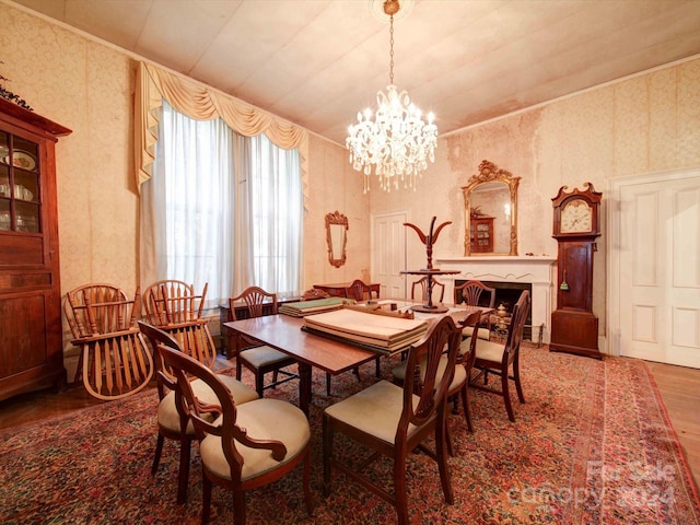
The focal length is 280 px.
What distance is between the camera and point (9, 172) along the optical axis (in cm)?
215

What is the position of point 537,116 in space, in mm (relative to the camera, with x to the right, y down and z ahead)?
(2552, -1987, 3854)

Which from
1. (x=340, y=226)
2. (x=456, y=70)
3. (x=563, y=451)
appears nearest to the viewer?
(x=563, y=451)

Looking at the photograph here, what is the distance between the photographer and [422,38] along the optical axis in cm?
266

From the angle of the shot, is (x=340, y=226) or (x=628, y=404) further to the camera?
(x=340, y=226)

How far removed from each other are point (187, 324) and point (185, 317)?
0.19 metres

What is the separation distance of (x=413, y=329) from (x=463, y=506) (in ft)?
2.73

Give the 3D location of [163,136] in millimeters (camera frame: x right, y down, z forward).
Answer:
(-1991, -1348, 3023)

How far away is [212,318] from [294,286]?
124 centimetres

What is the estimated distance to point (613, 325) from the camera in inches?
134

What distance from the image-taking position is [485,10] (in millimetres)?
2344

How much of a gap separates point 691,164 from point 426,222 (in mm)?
2996

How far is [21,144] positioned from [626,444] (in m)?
4.78

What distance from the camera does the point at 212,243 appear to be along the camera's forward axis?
346cm

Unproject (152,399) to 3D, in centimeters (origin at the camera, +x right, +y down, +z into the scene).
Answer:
(-161, 112, 231)

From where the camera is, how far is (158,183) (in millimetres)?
2980

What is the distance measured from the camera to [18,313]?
2141 millimetres

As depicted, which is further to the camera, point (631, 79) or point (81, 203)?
point (631, 79)

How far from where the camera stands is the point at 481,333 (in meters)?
2.59

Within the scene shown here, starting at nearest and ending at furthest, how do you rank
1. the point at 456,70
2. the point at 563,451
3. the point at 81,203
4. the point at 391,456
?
the point at 391,456, the point at 563,451, the point at 81,203, the point at 456,70

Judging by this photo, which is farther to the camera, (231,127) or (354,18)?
(231,127)

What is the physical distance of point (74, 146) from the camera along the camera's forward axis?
260 centimetres

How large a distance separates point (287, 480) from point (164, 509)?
1.82 ft
